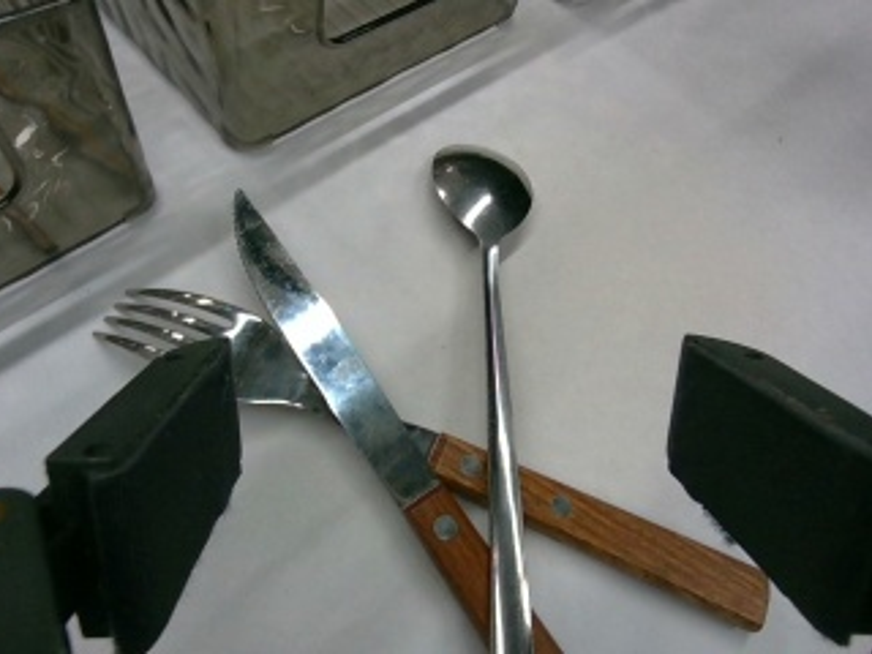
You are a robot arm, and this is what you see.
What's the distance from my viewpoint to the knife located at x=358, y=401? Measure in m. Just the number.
0.164

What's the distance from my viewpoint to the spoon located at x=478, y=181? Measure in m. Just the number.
0.215

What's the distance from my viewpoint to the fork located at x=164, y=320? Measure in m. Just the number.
0.168

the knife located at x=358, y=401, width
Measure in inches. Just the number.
0.6

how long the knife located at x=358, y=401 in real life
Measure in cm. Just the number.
13.1

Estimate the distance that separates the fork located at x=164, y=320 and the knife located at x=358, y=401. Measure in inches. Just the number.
2.4

